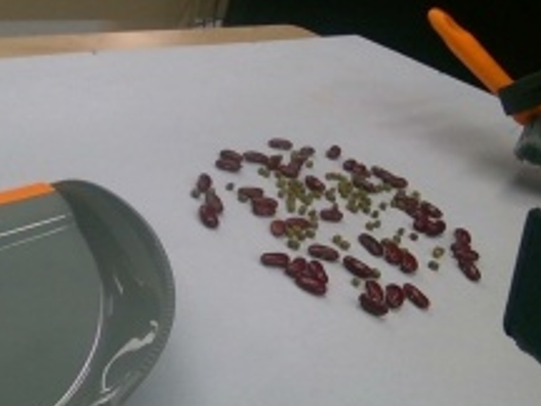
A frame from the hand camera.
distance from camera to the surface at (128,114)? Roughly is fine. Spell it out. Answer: Fifteen inches.
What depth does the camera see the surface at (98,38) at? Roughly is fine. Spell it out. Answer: Twenty-two inches.
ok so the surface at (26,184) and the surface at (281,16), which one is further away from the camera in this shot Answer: The surface at (281,16).
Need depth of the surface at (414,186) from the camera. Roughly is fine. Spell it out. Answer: Fifteen inches.
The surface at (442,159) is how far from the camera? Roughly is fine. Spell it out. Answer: Eighteen inches.
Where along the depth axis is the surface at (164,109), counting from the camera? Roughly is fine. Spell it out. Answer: Fifteen inches.
